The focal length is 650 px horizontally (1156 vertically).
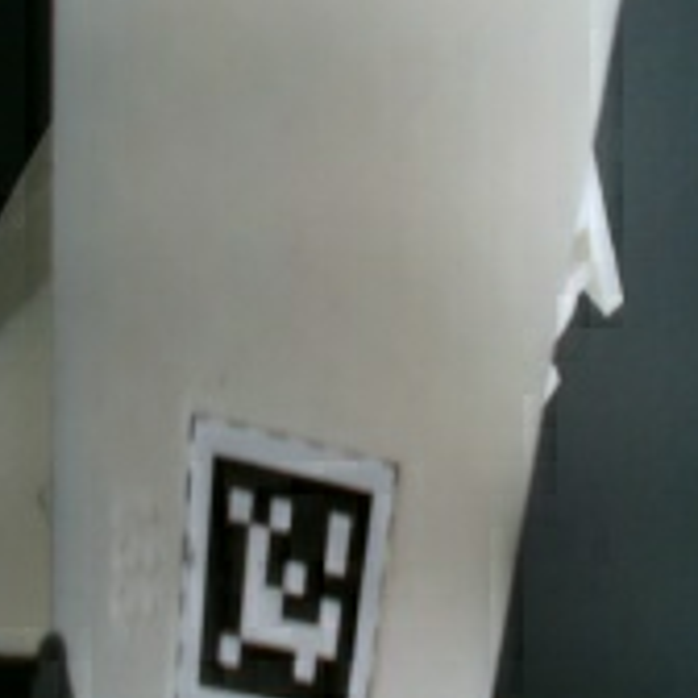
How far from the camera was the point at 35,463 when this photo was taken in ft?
0.373

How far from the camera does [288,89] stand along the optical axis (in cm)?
7.4

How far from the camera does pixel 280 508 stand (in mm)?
85

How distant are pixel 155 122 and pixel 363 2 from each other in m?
0.024

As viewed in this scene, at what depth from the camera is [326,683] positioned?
9.2 cm

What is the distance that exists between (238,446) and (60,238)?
24 millimetres

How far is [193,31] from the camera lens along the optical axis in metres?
0.071

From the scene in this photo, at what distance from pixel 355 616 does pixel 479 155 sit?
0.128 feet

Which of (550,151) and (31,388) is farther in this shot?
(31,388)

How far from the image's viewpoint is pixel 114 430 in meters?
0.079

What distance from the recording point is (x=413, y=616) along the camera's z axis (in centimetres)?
9.2

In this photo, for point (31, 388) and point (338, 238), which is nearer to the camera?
point (338, 238)

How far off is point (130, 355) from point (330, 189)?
0.084 ft

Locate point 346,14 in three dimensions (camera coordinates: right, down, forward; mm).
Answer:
(0, -21, 73)

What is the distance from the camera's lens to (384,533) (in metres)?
0.089

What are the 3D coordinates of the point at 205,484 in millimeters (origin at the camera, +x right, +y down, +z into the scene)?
(-18, 10, 82)

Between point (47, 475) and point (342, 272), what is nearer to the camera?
point (342, 272)

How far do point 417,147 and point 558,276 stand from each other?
0.073 ft

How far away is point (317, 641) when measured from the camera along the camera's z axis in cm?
9.0

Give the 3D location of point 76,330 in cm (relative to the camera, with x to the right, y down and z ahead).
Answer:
(-3.1, -0.1, 7.5)
